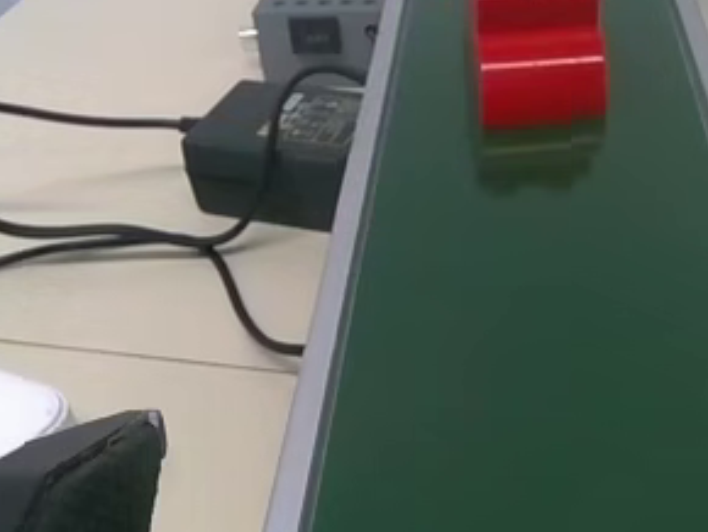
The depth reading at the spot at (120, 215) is 0.394 m.
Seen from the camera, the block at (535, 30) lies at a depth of 0.263 m.
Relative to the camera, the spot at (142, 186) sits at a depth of 0.410 m.
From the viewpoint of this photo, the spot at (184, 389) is 0.307 m away.
